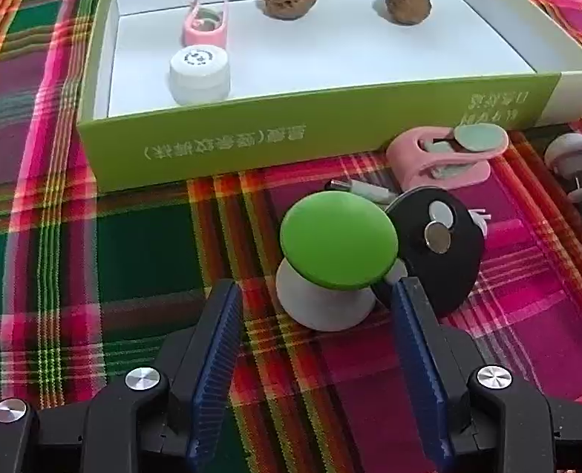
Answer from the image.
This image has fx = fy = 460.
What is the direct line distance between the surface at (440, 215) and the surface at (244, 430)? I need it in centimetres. About 9.0 cm apart.
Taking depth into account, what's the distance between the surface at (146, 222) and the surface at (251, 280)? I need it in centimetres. I'd say 4.5 cm.
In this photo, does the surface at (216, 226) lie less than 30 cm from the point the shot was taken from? yes
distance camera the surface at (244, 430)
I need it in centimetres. Estimated at 12.4 cm.
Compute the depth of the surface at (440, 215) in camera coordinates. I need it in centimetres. Estimated at 14.2 cm.
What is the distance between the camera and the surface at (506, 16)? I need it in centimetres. Around 23.8 cm.
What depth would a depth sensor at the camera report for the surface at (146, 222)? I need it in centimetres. 16.2 cm, roughly.
